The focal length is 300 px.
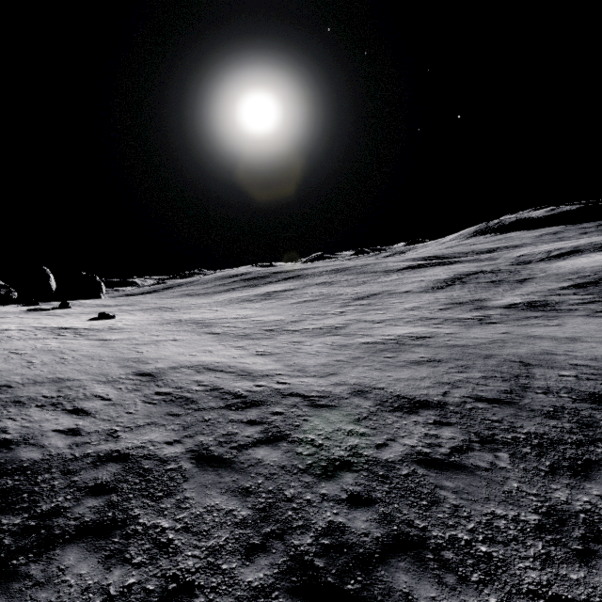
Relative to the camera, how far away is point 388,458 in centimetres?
779

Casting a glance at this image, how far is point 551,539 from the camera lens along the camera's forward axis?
18.3ft

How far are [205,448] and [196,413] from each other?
195 cm

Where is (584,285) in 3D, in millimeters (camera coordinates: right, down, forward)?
(25100, -1374, 26641)

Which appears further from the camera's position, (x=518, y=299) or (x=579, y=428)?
(x=518, y=299)

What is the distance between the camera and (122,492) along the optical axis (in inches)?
271

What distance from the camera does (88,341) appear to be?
1834 centimetres

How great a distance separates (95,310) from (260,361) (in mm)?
39674

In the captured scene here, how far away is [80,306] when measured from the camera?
52188mm

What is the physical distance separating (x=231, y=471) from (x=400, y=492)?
13.2 feet

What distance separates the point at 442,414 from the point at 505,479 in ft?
9.05

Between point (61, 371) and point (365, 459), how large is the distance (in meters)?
13.2

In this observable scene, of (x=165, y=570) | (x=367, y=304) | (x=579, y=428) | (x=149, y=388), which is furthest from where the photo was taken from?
(x=367, y=304)

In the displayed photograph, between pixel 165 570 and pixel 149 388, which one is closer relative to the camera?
pixel 165 570

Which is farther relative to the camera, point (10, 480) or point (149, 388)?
point (149, 388)

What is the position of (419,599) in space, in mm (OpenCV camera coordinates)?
(1886, 4771, 4809)

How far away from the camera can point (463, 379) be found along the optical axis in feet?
39.2

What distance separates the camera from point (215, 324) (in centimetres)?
2603

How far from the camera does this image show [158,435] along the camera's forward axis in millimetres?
8945

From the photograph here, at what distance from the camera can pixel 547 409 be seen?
9.52m

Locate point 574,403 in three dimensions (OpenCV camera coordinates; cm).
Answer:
(879, 331, 968)

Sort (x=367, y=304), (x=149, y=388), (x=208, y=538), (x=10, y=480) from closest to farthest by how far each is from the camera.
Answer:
(x=208, y=538) → (x=10, y=480) → (x=149, y=388) → (x=367, y=304)

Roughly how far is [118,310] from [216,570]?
46.1 m
